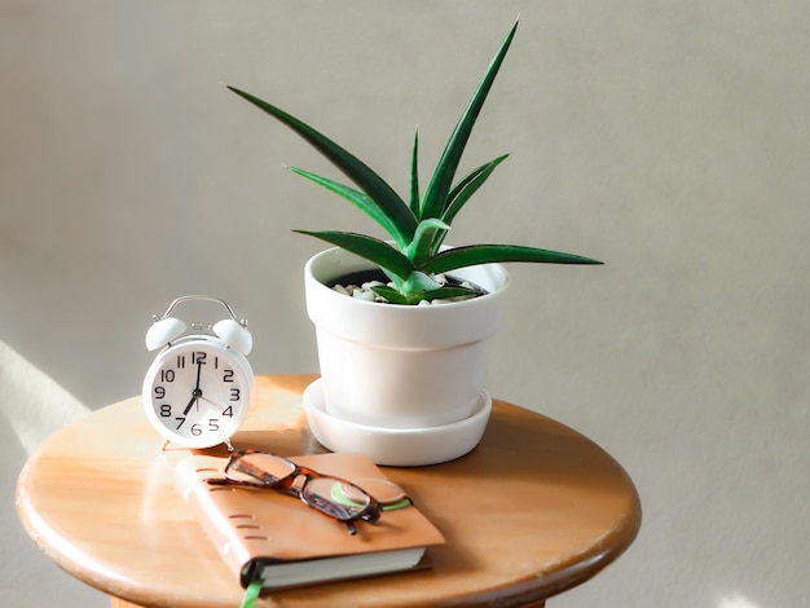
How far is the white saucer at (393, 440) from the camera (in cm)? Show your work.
Edge pixels: (302, 407), (487, 423)
Physical size ≈ 20.6 cm
Size in the image = √((487 - 302)² + (423 - 407)²) = 186 px
Focal length ≈ 1050 px
Depth = focal length × physical size / size in the image = 1050 × 20.6 / 186 = 116.3 cm
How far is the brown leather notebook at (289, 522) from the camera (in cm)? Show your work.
Edge pixels: (176, 470), (443, 542)
Physical size ≈ 24.6 cm
Size in the image = √((443 - 176)² + (542 - 470)²) = 277 px
Depth = focal length × physical size / size in the image = 1050 × 24.6 / 277 = 93.2 cm
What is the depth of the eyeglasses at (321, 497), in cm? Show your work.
Edge pixels: (229, 455), (400, 508)
Physical size ≈ 17.3 cm
Size in the image = √((400 - 229)² + (508 - 455)²) = 179 px
Depth = focal length × physical size / size in the image = 1050 × 17.3 / 179 = 101.5 cm
